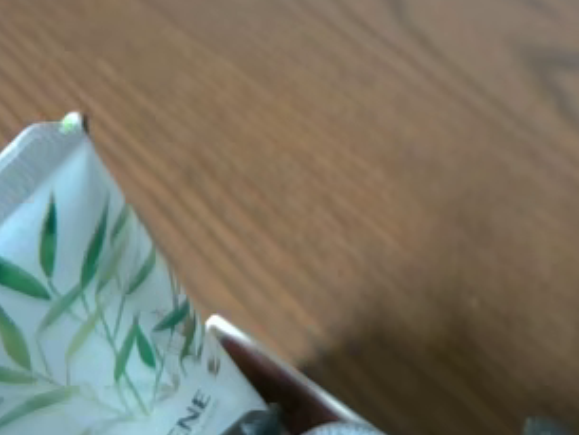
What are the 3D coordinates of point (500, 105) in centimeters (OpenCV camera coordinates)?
(11.7, -6.2, 32.9)

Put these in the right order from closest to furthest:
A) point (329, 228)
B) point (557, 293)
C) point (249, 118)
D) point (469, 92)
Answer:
point (557, 293) < point (329, 228) < point (469, 92) < point (249, 118)

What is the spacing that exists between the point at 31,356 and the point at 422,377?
200mm

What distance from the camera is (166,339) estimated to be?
125 mm

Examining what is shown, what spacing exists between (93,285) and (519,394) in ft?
0.688

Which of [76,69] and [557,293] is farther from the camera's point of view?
[76,69]

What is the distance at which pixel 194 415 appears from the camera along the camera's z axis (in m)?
0.139

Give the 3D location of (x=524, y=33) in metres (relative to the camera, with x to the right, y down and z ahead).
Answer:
(0.139, -0.109, 0.349)

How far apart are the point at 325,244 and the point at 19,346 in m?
0.218

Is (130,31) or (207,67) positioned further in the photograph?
(130,31)

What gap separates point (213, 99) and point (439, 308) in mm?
181

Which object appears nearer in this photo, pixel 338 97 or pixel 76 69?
pixel 338 97

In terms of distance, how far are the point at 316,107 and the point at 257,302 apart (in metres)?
0.119

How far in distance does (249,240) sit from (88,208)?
221mm

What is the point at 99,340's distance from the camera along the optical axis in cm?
11.3

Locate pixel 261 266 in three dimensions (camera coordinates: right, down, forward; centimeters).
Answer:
(-1.3, 2.5, 31.3)

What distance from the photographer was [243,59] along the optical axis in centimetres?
38.1

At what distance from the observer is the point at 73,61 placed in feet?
1.336

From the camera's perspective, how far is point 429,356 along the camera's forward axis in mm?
273

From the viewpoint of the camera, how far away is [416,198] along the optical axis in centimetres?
31.3

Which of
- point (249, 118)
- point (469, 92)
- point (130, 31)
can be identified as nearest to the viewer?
point (469, 92)

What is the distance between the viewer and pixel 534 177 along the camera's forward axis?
30.4 cm

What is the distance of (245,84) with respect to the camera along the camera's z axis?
0.371 meters
